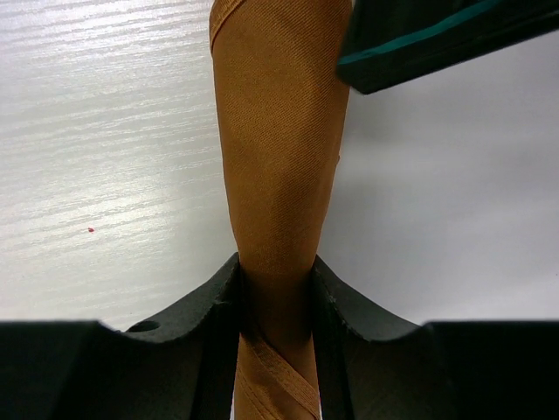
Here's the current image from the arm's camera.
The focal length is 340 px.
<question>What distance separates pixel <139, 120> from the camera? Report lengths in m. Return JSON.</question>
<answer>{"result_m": 0.132}</answer>
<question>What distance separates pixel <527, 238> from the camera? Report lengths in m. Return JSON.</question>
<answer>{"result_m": 0.179}</answer>
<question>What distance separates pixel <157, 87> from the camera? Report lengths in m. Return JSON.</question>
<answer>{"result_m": 0.130}</answer>
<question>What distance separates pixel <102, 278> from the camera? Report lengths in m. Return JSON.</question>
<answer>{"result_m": 0.144}</answer>
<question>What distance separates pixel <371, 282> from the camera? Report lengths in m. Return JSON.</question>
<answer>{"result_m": 0.168}</answer>
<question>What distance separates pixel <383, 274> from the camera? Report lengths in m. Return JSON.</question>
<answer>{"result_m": 0.168}</answer>
